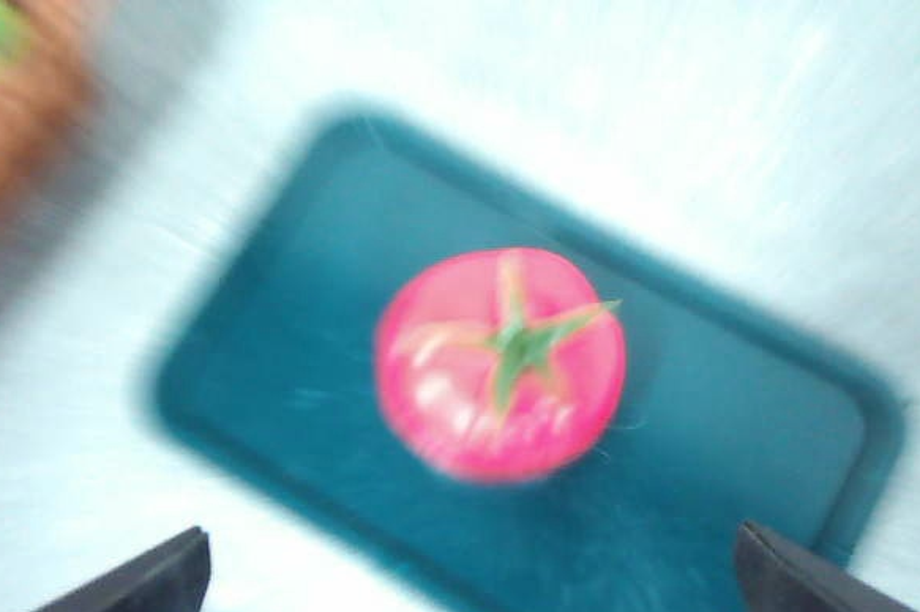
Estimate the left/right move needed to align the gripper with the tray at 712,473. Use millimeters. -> Should be 88 millimeters to the right.
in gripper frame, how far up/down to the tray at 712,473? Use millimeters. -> Go 57 millimeters down.
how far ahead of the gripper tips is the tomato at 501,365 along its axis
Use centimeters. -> Still 9.0 centimeters.
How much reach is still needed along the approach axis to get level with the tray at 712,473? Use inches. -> The tray at 712,473: 5.1 inches.
